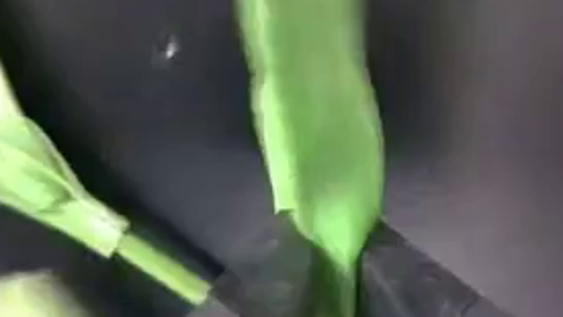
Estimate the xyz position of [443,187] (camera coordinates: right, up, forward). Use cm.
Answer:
(3.2, -0.6, 13.4)

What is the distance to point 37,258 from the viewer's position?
14.3 cm

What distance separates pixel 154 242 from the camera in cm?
14.0

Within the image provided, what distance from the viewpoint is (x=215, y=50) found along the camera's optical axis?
0.423 ft

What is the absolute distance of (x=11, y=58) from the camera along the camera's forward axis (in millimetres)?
132

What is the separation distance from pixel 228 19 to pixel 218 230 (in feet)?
0.144

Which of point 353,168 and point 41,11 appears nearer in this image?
point 353,168

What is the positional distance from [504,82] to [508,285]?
0.140 ft

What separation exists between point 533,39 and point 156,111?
74mm

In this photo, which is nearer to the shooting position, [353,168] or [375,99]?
[353,168]

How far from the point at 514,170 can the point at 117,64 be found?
8.2 cm

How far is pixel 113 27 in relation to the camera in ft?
0.422

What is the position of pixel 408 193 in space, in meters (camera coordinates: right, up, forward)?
(0.025, -0.007, 0.135)

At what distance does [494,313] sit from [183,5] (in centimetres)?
8.3

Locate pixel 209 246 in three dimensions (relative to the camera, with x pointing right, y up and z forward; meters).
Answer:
(-0.015, -0.018, 0.141)

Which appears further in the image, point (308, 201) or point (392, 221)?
point (392, 221)

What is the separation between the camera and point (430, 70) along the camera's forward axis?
0.127m

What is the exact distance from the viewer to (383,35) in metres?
0.126

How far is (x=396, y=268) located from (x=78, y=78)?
80 millimetres

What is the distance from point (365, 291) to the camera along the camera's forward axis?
84 millimetres

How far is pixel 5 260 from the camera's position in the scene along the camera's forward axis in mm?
144
